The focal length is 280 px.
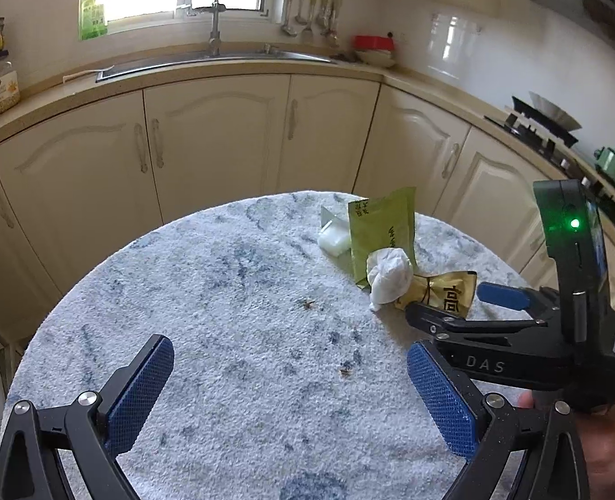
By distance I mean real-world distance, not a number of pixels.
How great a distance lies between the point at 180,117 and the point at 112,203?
0.297 m

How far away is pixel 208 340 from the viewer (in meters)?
0.187

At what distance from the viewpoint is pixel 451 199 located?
92.1 centimetres

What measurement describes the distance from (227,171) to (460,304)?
0.775 metres

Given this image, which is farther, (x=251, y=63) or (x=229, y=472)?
(x=251, y=63)

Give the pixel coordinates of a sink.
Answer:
[216, 59]

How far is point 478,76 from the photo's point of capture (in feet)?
3.413

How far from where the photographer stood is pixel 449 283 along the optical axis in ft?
0.719

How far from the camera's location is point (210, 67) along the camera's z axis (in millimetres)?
579

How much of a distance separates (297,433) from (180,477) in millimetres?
79

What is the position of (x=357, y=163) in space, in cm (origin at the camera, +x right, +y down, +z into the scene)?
(22.1, -37.4, 118.9)

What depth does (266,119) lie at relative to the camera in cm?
78.9

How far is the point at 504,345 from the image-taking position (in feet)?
0.401

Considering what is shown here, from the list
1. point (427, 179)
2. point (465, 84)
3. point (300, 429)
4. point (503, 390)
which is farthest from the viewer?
point (465, 84)

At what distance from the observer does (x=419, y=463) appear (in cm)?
14.0

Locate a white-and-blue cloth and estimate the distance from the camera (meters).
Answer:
(221,286), 0.223 meters

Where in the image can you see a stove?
(545, 124)

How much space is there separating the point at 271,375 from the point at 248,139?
29.95 inches

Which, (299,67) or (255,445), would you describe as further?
(299,67)

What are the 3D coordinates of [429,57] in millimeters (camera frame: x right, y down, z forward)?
(684, -1055, 1197)
